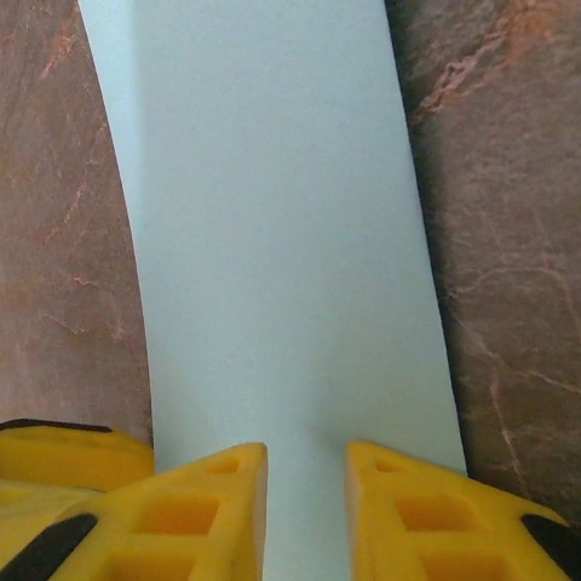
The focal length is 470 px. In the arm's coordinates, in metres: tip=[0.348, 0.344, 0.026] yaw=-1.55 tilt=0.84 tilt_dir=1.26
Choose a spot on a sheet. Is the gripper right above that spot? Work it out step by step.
Sheet: at (279, 242)
Spot straight below the gripper: (329, 452)
Gap right in the image ~ -0.014 m
Gap up in the image ~ 0.042 m
Image right, in the arm's axes = (cos(yaw), sin(yaw)) = (cos(-1.55), sin(-1.55)) = (0.021, -1.000)
Image up, in the arm's axes = (-sin(yaw), cos(yaw)) = (1.000, 0.021)
Move = gap right * image right + gap up * image up = -0.014 * (0.021, -1.000) + 0.042 * (1.000, 0.021) = (0.042, 0.015) m
Goal = tip + move = (0.348, 0.344) + (0.042, 0.015) = (0.390, 0.359) m
Distance to move = sqrt(0.042**2 + 0.015**2) = 0.045 m
Lined up (within 0.02 m)? 0.045 >= 0.02, so no
